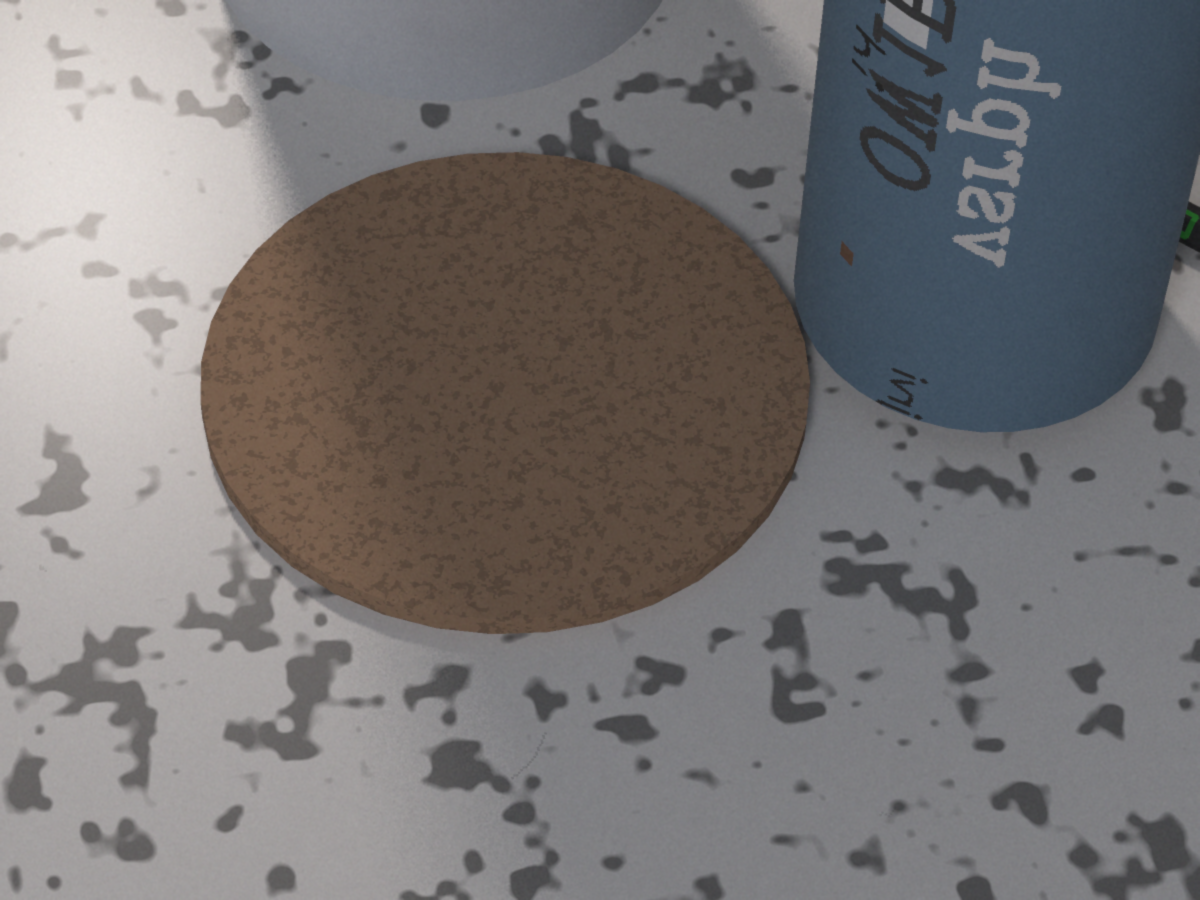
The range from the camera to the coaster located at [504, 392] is 53 cm.
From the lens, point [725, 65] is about 59 cm away.
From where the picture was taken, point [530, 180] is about 56 cm away.
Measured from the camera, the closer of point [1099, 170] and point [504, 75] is point [1099, 170].
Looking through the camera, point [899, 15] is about 47 cm away.
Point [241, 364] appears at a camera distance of 54 cm.
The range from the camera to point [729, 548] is 52 cm.
